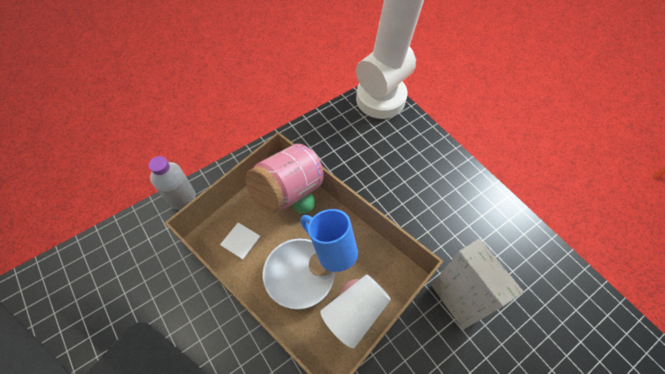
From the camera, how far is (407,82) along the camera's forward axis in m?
2.16

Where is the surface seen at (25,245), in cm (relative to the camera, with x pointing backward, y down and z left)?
(-166.3, 25.4, 133.5)

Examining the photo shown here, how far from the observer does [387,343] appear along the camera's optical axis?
0.61 m

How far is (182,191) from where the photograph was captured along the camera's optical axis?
2.275ft

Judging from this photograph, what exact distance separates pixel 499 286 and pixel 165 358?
502mm

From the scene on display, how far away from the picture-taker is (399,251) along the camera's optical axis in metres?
0.69

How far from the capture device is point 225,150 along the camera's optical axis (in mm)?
1919

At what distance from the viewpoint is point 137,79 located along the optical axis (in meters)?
2.16

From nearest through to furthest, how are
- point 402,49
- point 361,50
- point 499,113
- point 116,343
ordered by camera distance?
point 116,343 < point 402,49 < point 499,113 < point 361,50

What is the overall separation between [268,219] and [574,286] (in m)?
0.56

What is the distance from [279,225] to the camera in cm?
71.3

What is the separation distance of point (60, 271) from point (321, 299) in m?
0.46

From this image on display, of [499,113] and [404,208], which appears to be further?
[499,113]

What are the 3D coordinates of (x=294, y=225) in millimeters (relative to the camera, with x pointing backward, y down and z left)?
(-714, 71, 71)

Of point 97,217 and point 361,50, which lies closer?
point 97,217

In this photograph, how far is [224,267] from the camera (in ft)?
2.21

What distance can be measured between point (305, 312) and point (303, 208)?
0.18 meters
